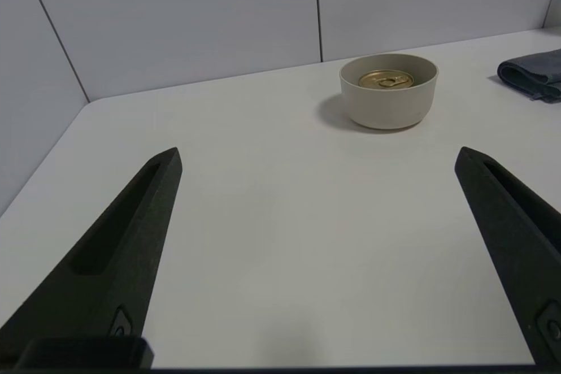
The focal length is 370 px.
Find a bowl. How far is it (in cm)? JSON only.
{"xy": [388, 108], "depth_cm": 40.0}
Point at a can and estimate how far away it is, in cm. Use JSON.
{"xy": [386, 78], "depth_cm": 46.1}
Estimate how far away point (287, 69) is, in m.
0.627
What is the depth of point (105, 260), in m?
0.078
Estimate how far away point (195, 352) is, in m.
0.239
